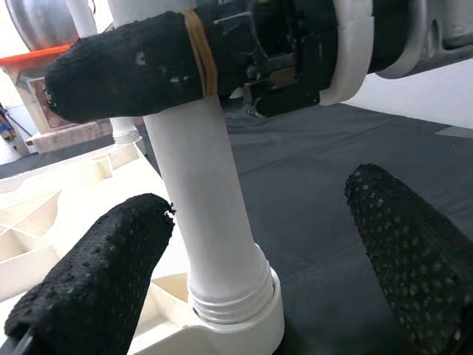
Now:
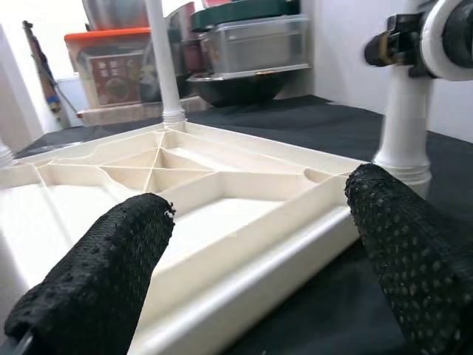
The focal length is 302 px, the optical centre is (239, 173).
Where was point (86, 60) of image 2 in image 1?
[27, 83]
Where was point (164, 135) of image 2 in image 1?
[113, 154]
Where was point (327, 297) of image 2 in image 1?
hidden
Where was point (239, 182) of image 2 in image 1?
hidden
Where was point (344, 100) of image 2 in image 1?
hidden
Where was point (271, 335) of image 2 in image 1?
out of view
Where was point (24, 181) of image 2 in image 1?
out of view
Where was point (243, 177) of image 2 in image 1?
hidden
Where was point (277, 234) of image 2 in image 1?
hidden
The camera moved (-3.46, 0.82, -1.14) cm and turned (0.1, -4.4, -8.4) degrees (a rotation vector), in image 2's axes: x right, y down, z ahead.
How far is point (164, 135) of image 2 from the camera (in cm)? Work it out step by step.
Same point in image 1: (113, 154)
Lens distortion: small
Without the rotation = (113, 154) rotated by (-0.1, 4.4, 8.4) degrees = (143, 139)
Disparity in x = 143 − 164 = -21 px
Pixels from centre = 143 − 239 = -96 px
Depth = (focal length × move right − pixels from centre × move ahead) ÷ disparity = (302 × (-3.46) − (-96) × (-1.14)) ÷ (-21) = (-1044.92 − 109.44) ÷ (-21) = -1154.36 ÷ (-21) = 55.0 cm
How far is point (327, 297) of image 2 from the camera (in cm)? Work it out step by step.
Same point in image 1: hidden, so can't triangulate
Depth ≈ 19.3 cm
